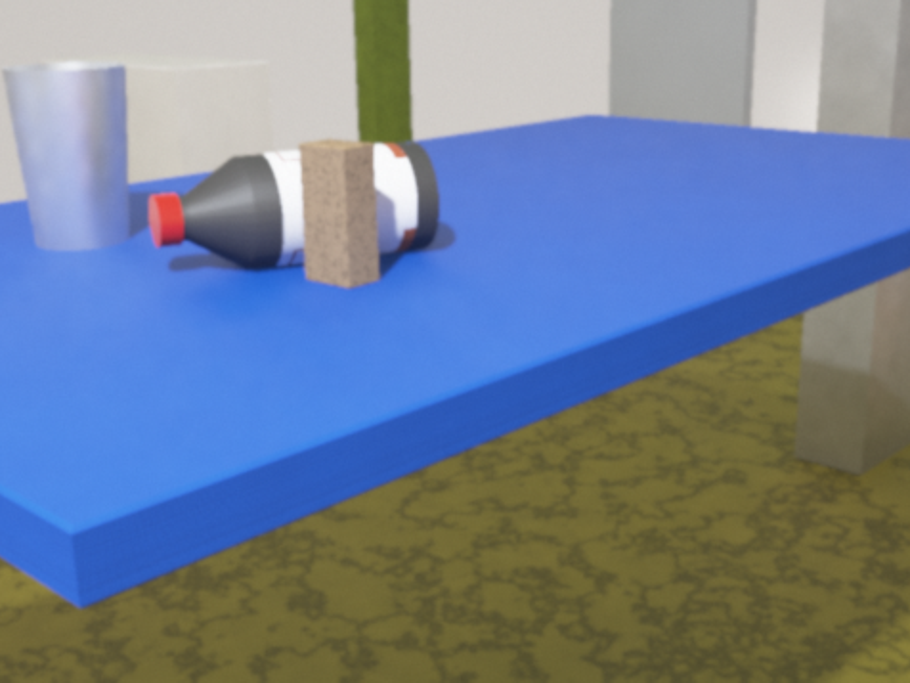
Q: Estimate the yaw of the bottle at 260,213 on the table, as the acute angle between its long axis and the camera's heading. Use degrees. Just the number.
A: 65
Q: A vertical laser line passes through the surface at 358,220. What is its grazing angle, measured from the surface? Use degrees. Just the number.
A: 0
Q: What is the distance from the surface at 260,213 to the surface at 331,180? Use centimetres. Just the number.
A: 5
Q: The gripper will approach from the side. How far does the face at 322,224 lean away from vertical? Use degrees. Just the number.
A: 0
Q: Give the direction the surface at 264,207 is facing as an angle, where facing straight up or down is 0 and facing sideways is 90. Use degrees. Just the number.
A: 76
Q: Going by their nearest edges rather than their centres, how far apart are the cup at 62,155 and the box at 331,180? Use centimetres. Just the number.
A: 17
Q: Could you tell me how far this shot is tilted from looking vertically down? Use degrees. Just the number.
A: 73
